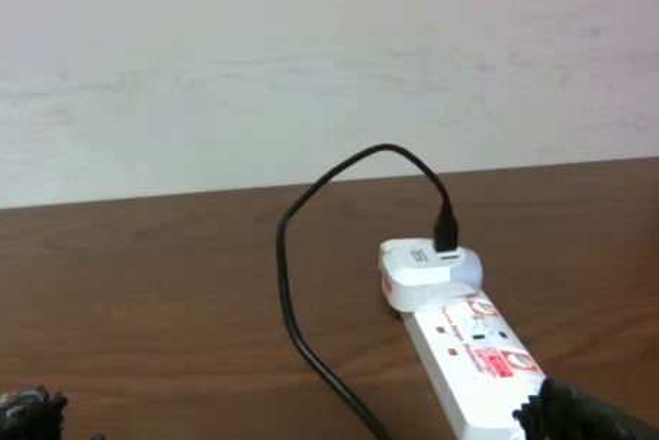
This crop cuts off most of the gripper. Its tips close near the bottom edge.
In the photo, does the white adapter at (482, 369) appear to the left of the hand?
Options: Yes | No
No
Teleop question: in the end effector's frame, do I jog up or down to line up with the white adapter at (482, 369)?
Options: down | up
down
